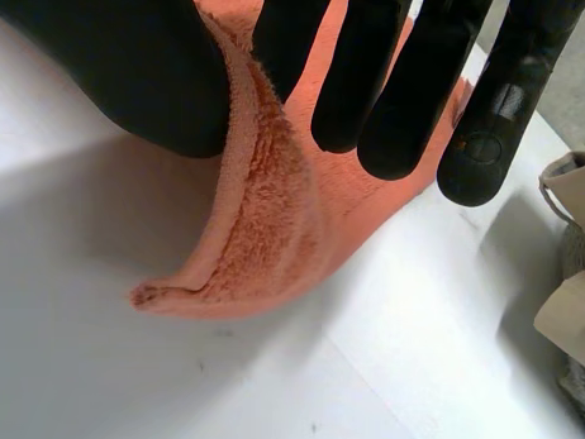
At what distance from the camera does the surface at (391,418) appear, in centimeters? 18.0 centimeters
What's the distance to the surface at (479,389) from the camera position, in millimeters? 219 millimeters
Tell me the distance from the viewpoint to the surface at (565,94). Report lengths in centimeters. 58.5 centimeters
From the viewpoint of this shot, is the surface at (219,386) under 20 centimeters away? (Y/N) Y
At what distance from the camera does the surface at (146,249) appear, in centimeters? 15.6 centimeters
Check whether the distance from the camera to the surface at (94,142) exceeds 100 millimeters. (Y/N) Y
